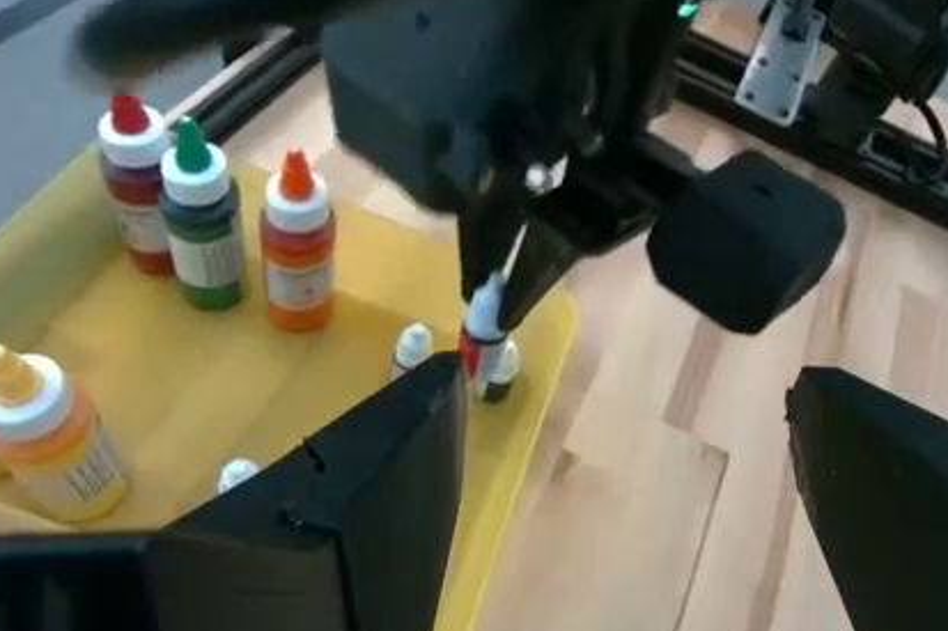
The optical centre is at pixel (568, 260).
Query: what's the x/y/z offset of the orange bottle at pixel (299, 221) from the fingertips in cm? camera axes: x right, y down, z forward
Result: -13.1, -3.6, 22.4
